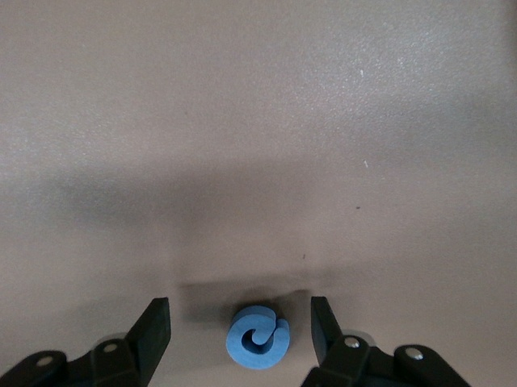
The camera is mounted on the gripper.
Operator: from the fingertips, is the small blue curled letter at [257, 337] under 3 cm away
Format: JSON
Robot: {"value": true}
